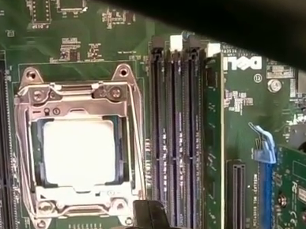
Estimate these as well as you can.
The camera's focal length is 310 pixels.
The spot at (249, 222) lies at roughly 20.7 cm from the camera.
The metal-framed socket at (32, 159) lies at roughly 18.2 cm from the camera.
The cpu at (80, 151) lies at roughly 18.3 cm from the camera.
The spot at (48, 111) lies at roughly 17.7 cm from the camera.
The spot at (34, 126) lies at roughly 17.9 cm from the camera.
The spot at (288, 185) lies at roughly 17.6 cm from the camera.
